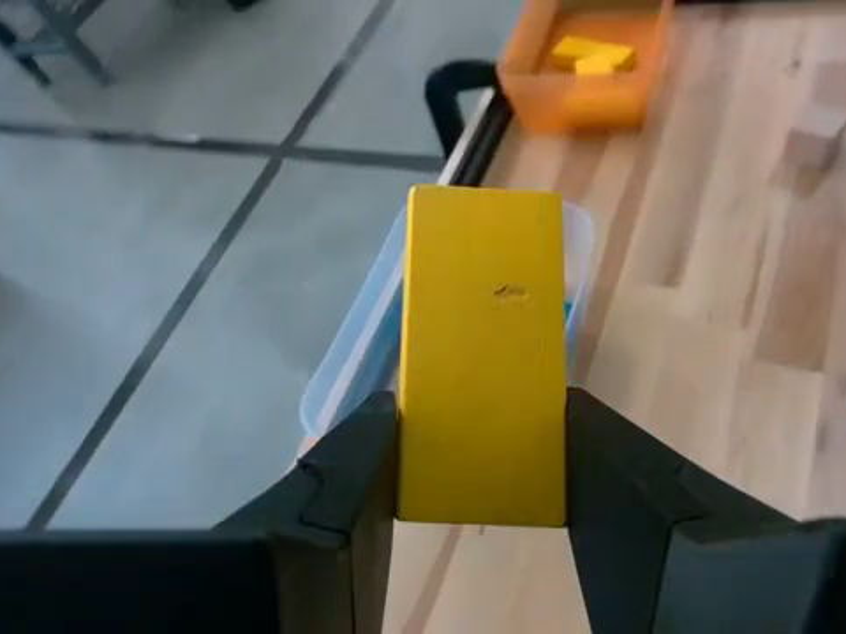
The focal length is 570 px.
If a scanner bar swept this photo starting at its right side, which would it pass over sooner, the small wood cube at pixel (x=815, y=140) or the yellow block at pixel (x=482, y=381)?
the small wood cube
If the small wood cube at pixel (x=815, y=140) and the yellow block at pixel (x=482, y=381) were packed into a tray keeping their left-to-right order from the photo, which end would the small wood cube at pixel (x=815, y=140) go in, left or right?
right
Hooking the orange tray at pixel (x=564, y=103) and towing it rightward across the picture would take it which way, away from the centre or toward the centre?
away from the centre
